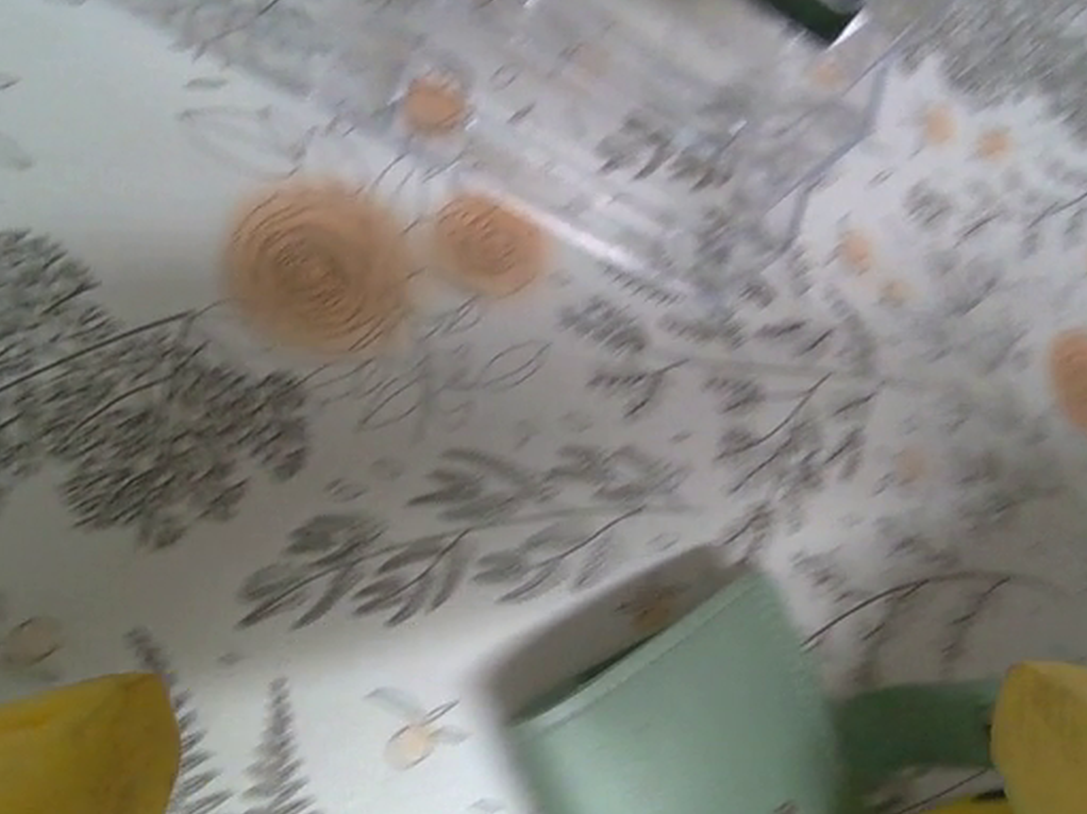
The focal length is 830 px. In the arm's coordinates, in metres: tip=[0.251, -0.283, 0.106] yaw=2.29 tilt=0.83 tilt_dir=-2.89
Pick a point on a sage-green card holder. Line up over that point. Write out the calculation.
Sage-green card holder: at (700, 783)
Spot straight below the gripper: (390, 674)
Error right in the image ≈ 0.065 m
Error up in the image ≈ -0.023 m
Image right, in the arm's axes = (cos(yaw), sin(yaw)) = (cos(2.29), sin(2.29)) = (-0.659, 0.752)
Image up, in the arm's axes = (-sin(yaw), cos(yaw)) = (-0.752, -0.659)
Move = error right × image right + error up × image up = 0.065 × (-0.659, 0.752) + (-0.023) × (-0.752, -0.659) = (-0.026, 0.064) m
Target = tip + move = (0.251, -0.283) + (-0.026, 0.064) = (0.225, -0.219) m
Distance to move = √((-0.026)² + 0.064²) = 0.069 m
Lined up before moving (within 0.02 m)? 0.069 ≥ 0.02, so no
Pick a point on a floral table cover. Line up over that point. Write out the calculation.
Floral table cover: at (951, 411)
Spot straight below the gripper: (390, 674)
Error right in the image ≈ 0.172 m
Error up in the image ≈ 0.074 m
Image right, in the arm's axes = (cos(yaw), sin(yaw)) = (cos(2.29), sin(2.29)) = (-0.659, 0.752)
Image up, in the arm's axes = (-sin(yaw), cos(yaw)) = (-0.752, -0.659)
Move = error right × image right + error up × image up = 0.172 × (-0.659, 0.752) + 0.074 × (-0.752, -0.659) = (-0.169, 0.081) m
Target = tip + move = (0.251, -0.283) + (-0.169, 0.081) = (0.082, -0.202) m
Distance to move = √((-0.169)² + 0.081²) = 0.187 m
Lined up before moving (within 0.02 m)? 0.187 ≥ 0.02, so no
